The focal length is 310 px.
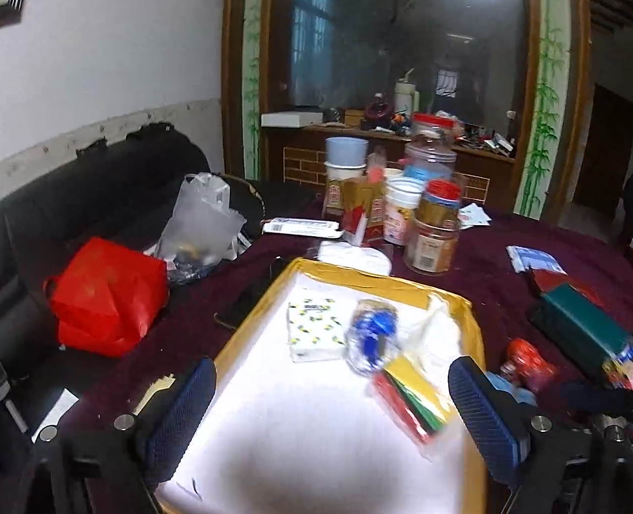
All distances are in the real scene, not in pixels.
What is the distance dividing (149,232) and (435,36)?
148.0 cm

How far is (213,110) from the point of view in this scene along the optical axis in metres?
1.596

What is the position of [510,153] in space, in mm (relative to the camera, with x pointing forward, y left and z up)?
(1075, -830, 460)

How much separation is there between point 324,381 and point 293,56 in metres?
1.663

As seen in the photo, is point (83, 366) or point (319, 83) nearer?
point (83, 366)

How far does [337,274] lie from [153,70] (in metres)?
1.471

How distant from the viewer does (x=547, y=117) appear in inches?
39.56

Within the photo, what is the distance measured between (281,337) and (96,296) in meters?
0.577

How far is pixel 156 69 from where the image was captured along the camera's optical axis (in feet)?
3.783

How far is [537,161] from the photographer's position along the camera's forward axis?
1.124 metres

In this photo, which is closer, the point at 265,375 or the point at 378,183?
the point at 265,375

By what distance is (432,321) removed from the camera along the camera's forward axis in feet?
1.046

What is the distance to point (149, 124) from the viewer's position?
3.953ft

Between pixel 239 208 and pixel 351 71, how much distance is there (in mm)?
892

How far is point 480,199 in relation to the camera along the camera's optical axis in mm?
1202

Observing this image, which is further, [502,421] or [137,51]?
[137,51]

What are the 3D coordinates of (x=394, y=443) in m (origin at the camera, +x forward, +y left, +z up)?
(0.217, -0.064, -0.156)

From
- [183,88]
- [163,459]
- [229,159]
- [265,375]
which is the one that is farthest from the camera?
[229,159]

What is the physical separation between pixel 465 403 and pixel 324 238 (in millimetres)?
451

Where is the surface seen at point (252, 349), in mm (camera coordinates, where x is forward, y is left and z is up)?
(293, 65, -93)

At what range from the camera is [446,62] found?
110.4cm

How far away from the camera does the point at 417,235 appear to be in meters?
0.438

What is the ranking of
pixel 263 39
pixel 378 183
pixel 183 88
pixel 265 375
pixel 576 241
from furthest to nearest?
1. pixel 183 88
2. pixel 263 39
3. pixel 576 241
4. pixel 378 183
5. pixel 265 375
